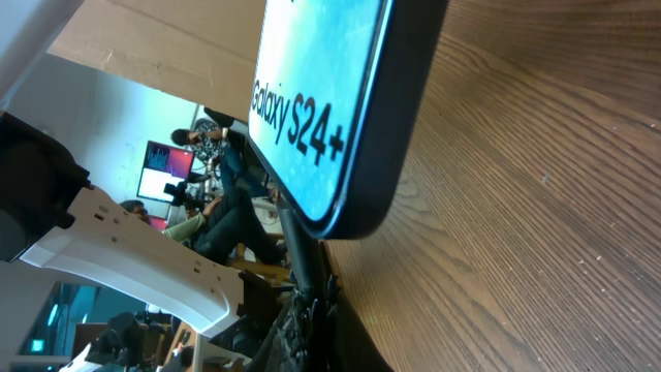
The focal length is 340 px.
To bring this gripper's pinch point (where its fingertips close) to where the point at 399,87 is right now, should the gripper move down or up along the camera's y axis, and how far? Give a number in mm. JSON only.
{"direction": "up", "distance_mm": 51}

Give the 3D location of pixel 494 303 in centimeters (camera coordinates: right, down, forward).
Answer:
(13.5, 9.6, 26.9)

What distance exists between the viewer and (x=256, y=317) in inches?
14.79

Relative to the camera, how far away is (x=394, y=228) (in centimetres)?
41.2

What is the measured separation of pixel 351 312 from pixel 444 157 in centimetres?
31.8

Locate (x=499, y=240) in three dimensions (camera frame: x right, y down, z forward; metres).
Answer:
(0.144, 0.047, 0.280)

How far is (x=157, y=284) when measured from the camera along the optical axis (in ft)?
1.057

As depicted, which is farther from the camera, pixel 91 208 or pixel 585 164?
pixel 91 208

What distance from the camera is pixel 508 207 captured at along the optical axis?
0.280 meters

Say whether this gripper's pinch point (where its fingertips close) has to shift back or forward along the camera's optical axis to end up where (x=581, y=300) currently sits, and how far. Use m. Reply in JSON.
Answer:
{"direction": "forward", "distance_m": 0.120}

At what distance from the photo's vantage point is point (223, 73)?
2.610 ft

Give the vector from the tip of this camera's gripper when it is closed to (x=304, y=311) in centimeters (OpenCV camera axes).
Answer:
(-0.5, -0.6, -2.0)

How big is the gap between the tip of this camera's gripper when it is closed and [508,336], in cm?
22.3

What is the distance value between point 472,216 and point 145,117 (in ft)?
13.099

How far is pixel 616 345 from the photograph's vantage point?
195 millimetres

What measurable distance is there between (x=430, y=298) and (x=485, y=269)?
71 millimetres

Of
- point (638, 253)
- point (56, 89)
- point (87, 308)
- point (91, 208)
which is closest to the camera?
point (638, 253)

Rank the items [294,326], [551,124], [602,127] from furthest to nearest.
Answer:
[551,124] > [602,127] > [294,326]

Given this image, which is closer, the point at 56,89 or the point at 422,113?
the point at 422,113

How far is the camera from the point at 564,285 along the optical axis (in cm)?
22.7

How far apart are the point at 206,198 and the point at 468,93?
240.5 centimetres

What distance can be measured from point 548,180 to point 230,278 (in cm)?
32.7

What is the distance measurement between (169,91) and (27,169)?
0.579 m

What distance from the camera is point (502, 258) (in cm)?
27.3

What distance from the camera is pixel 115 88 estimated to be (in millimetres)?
3486

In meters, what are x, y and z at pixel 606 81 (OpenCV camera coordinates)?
(0.198, -0.073, 0.235)

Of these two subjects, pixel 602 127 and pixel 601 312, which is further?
pixel 602 127
